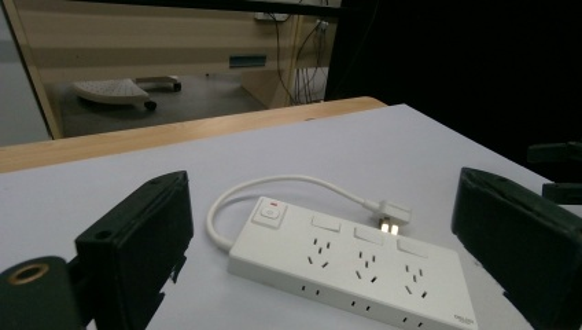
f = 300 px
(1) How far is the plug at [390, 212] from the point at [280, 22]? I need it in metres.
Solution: 1.432 m
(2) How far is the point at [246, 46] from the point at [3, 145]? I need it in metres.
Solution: 1.066 m
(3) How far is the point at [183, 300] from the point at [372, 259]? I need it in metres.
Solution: 0.171 m
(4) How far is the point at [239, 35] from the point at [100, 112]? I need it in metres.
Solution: 0.887 m
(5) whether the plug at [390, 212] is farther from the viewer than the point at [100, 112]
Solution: No.
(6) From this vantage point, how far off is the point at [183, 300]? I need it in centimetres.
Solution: 24.4 cm or so.
